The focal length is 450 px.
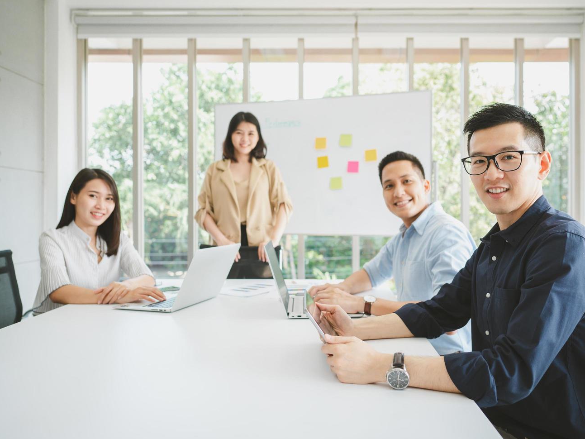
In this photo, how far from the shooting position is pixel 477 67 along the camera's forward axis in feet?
13.5

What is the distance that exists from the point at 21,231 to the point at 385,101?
3.07 metres

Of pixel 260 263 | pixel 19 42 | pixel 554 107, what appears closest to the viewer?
pixel 260 263

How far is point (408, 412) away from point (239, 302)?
1074mm

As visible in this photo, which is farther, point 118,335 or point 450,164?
point 450,164

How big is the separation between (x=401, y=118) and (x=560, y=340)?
3.02m

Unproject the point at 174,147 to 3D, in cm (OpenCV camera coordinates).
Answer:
(-109, -66, 419)

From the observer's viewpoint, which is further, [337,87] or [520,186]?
[337,87]

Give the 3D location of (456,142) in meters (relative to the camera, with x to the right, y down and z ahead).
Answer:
(1.49, -0.70, 4.07)

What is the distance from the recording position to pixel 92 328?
52.6 inches

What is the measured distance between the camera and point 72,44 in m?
4.02

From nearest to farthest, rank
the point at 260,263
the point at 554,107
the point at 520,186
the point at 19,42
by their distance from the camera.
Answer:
the point at 520,186, the point at 260,263, the point at 19,42, the point at 554,107

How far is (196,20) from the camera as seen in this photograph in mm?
3949

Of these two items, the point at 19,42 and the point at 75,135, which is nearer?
the point at 19,42

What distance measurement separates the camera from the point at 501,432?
44.4 inches

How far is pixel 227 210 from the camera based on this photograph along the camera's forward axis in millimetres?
3103

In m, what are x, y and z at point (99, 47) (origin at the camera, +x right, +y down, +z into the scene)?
(-1.80, -1.60, 4.22)

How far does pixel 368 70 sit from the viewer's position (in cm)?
413

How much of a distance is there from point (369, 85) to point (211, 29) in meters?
1.50

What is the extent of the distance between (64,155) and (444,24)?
3.47m

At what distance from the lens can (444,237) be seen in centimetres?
170

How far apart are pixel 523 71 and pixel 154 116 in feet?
11.1

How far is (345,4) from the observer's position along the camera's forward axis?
3811mm
